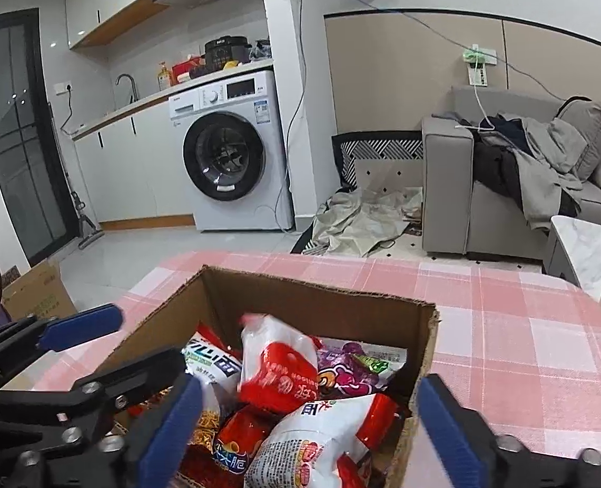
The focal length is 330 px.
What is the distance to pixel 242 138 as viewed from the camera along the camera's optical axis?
5.517 feet

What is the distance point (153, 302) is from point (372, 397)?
0.39 m

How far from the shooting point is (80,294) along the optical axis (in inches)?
60.75

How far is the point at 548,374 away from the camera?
0.719 feet

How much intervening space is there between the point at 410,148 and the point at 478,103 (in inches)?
20.98

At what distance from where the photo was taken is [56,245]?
2078mm

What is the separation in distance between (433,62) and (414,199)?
0.86 metres

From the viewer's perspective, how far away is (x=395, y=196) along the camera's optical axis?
1.92m

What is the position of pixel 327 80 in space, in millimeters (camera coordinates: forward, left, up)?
(1755, -150, 984)

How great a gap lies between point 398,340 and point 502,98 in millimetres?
1796

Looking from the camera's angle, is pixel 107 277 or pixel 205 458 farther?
pixel 107 277

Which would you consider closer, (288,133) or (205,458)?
(205,458)

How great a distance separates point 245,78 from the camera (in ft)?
4.75

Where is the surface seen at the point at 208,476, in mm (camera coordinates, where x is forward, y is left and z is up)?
(154, 59, -139)

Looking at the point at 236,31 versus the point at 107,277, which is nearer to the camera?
the point at 107,277

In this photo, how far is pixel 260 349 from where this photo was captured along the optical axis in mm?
183

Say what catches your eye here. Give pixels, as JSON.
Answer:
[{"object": "cardboard box", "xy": [421, 351]}]

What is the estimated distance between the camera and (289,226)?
1.77 metres
